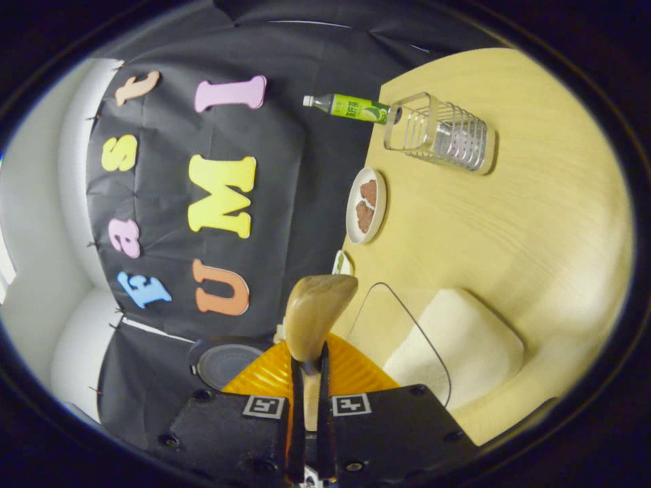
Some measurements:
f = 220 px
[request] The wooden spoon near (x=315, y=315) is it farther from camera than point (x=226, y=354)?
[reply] Nope
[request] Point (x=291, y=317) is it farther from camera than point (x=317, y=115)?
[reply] Nope
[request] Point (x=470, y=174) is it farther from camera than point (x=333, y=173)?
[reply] Nope
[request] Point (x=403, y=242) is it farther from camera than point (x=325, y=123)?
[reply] Nope
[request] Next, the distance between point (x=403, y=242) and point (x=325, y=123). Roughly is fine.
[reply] Approx. 582 millimeters
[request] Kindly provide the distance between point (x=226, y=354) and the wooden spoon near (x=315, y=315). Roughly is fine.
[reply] Approx. 447 millimeters
